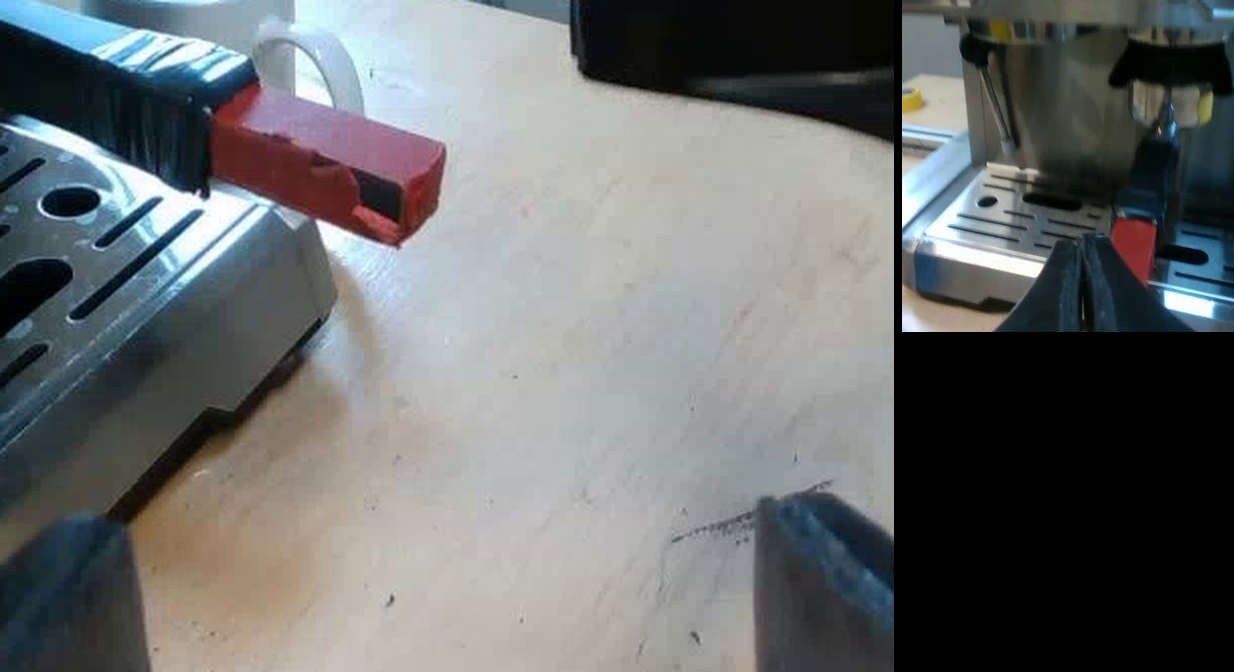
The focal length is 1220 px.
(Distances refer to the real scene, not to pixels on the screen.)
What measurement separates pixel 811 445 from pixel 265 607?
189 millimetres

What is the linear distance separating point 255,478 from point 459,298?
12.0 centimetres

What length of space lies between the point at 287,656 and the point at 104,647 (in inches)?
9.15

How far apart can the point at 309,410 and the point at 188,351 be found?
0.206 ft

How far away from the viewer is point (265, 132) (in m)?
0.25

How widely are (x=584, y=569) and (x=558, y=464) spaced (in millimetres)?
43

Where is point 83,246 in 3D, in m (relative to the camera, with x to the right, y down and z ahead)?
(-0.113, -0.028, 0.380)

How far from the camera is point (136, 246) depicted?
0.38 m

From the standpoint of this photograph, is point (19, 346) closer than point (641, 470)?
Yes

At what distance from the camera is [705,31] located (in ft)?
0.62

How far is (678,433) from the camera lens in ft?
1.35

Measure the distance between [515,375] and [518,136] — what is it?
0.564 feet

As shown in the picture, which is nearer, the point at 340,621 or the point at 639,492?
the point at 340,621

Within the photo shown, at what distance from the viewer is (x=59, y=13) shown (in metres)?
0.27

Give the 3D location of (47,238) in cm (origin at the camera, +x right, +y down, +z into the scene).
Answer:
(-12.5, -3.1, 38.2)

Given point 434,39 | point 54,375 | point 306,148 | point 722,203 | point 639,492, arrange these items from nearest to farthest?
point 306,148, point 54,375, point 639,492, point 722,203, point 434,39

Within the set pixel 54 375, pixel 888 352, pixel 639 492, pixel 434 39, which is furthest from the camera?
pixel 434 39

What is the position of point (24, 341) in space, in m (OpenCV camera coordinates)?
(-0.118, 0.001, 0.341)

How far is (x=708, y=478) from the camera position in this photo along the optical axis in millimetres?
396

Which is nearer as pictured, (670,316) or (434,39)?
(670,316)

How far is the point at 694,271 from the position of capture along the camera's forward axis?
1.599 ft

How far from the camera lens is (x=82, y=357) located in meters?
0.34

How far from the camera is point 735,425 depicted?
1.369 feet
